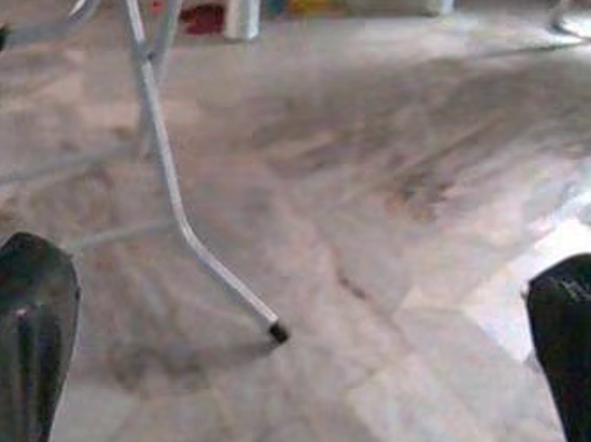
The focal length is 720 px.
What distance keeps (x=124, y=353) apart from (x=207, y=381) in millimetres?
131

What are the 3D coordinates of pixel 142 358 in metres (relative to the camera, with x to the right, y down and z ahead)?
(-0.222, 0.199, 1.021)

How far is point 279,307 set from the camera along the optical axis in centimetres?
113.2

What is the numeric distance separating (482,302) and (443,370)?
0.178 meters

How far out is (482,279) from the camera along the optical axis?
48.71 inches

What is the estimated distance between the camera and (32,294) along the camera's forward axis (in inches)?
3.13

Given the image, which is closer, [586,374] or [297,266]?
[586,374]

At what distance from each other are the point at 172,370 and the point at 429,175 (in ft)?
2.365

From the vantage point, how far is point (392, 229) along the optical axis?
1.325 metres

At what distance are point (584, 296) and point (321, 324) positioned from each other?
1035mm

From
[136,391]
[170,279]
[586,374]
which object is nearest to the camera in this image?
[586,374]

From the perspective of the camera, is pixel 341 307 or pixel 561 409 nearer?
pixel 561 409

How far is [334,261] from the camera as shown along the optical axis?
1235 millimetres

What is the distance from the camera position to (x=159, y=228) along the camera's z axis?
3.507 feet

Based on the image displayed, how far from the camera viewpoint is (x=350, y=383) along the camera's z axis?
1.027 meters

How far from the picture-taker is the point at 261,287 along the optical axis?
116.5 cm

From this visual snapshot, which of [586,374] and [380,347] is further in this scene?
[380,347]

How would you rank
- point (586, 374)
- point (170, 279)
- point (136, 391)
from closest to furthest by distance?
point (586, 374), point (136, 391), point (170, 279)

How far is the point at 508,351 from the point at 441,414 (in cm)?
18.0

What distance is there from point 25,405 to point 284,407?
36.76 inches

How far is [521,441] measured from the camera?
38.60 inches

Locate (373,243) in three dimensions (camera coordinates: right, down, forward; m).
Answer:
(0.137, 0.042, 1.286)

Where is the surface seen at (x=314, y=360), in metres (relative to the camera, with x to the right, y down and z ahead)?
(0.028, 0.206, 1.053)
